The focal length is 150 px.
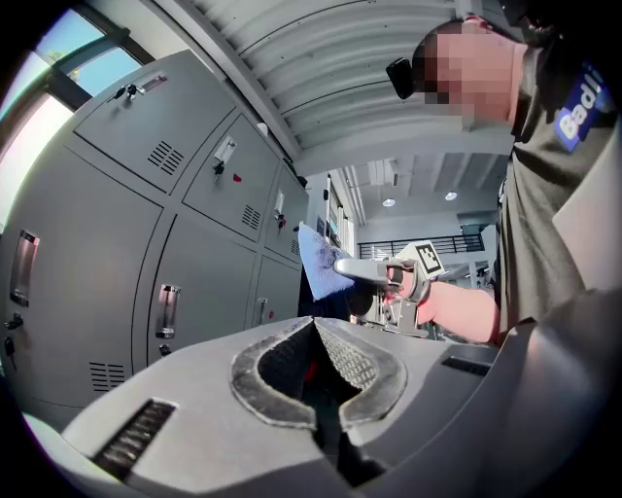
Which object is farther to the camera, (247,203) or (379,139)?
(379,139)

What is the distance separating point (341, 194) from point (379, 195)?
1560 mm

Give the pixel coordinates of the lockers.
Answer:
(146, 253)

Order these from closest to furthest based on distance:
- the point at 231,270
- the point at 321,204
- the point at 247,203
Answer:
the point at 231,270 < the point at 247,203 < the point at 321,204

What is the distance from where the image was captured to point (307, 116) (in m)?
1.23

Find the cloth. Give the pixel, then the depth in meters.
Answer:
(317,257), 0.215 meters

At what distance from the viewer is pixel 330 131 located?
1371 mm

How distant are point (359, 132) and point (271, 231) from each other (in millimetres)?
1565

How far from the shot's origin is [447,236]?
4.66 m

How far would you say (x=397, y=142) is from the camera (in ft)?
3.72

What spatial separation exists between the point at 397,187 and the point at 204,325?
5.80 m

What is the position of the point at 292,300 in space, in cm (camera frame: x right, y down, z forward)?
(-8.8, 23.9, 63.6)

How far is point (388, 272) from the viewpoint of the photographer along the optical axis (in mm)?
201

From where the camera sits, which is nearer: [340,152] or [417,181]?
[340,152]

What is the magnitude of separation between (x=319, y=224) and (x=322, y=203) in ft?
1.47

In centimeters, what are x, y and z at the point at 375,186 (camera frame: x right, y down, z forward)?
(220.6, -209.6, 461.2)

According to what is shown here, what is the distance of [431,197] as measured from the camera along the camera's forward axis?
4549 millimetres

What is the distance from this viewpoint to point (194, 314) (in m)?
0.26

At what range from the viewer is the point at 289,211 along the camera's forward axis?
26.25 inches
